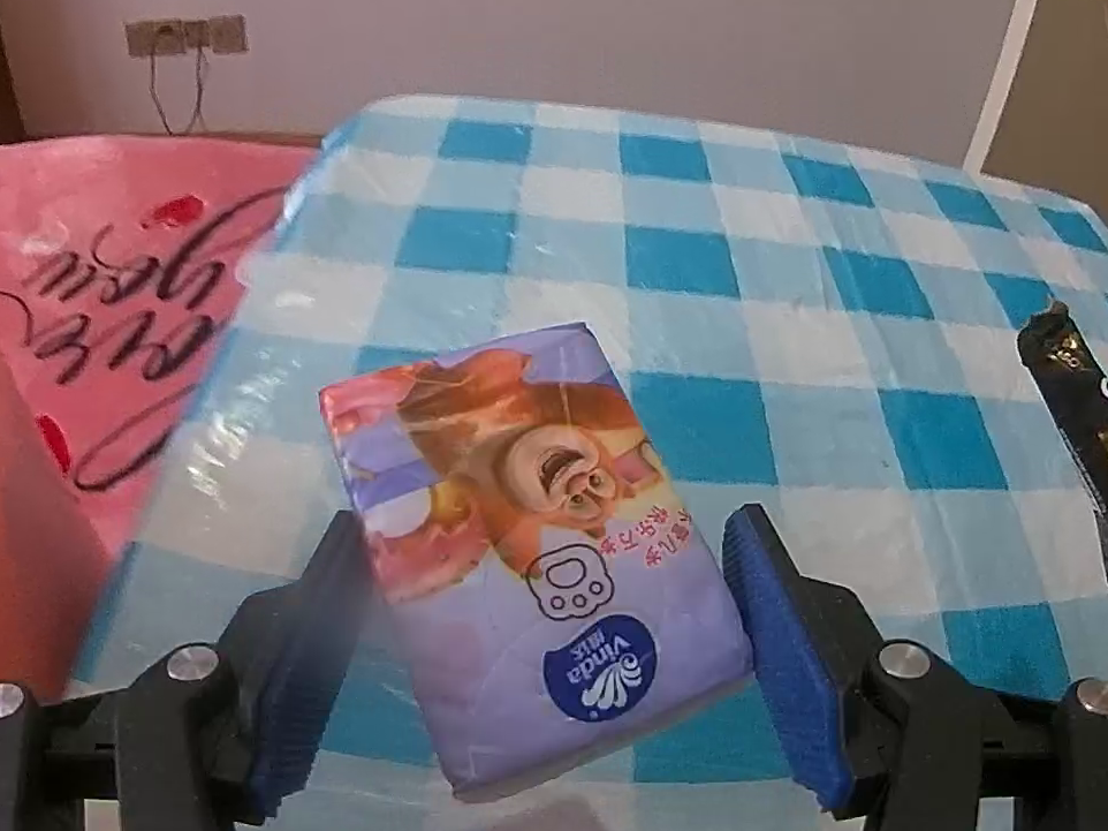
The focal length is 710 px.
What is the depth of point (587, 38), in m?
1.37
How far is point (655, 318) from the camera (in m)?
0.32
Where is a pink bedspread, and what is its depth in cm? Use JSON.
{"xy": [101, 249], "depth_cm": 50.6}
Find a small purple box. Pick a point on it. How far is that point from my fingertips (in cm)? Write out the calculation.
Where the fingertips would meet: pixel (548, 527), depth ~ 13.1 cm
Small purple box: pixel (562, 612), depth ~ 9.8 cm
Forward = object depth - fingertip depth = 9.8 - 13.1 = -3.3 cm
Right of the fingertips ~ 0.2 cm
Down from the fingertips ~ 0.5 cm
Straight-line distance = sqrt(forward**2 + right**2 + down**2) = sqrt((-3.3)**2 + 0.2**2 + 0.5**2) = 3.3 cm
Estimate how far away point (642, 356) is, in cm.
30.3
